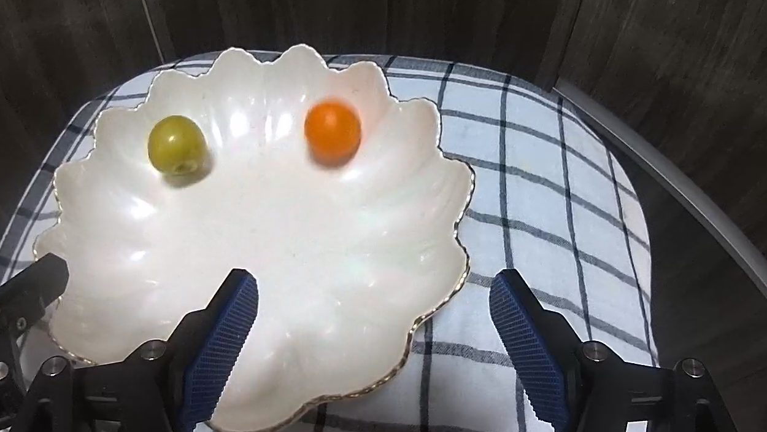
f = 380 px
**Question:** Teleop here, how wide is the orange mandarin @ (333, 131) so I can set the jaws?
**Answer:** around 4.2 centimeters

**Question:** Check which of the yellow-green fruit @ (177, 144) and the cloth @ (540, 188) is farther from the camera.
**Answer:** the cloth

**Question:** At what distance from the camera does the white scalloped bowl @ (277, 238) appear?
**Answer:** around 25.2 centimeters

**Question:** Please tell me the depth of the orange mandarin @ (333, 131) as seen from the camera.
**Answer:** around 27.2 centimeters

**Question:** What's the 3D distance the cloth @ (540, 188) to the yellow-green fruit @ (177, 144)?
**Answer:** around 28.1 centimeters

